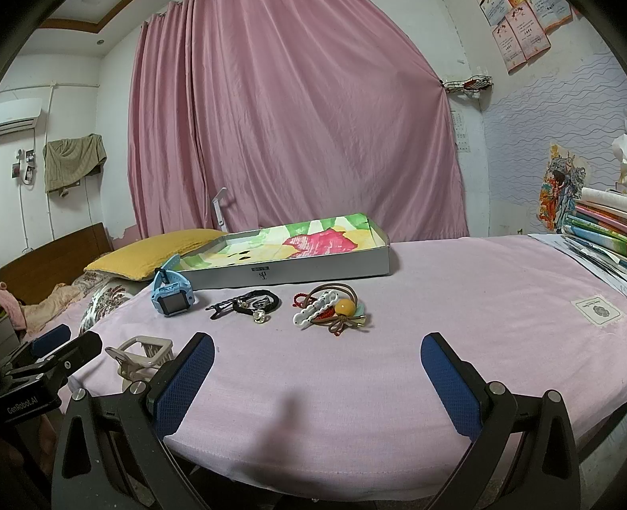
<question>Is the surface at column 221, row 258 at a shallower depth than the surface at column 297, row 61? Write 1 for yes and 0 for no.</question>
<answer>1</answer>
<question>What's the straight distance from the surface at column 297, row 61 over to the surface at column 313, row 194?</question>
<answer>Around 866 mm.</answer>
<question>What's the camera depth reading for the surface at column 313, row 194?</question>
<answer>I'd estimate 1436 mm.</answer>
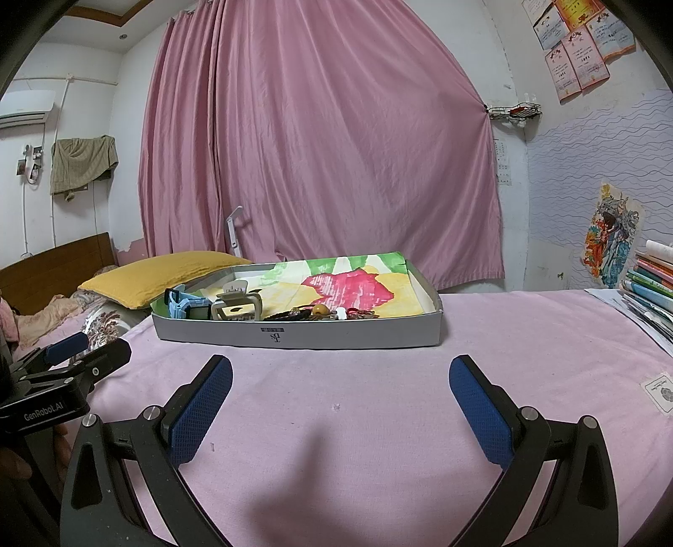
<question>Is the surface at column 446, row 365 at a shallower depth than the surface at column 124, row 285? Write 1 for yes and 0 for no.</question>
<answer>1</answer>
<question>What's the straight distance from the surface at column 446, row 365 over to the surface at column 371, row 208?</question>
<answer>Around 1186 mm.</answer>
<question>What's the camera depth reading for the surface at column 519, row 122?</question>
<answer>I'd estimate 991 mm.</answer>
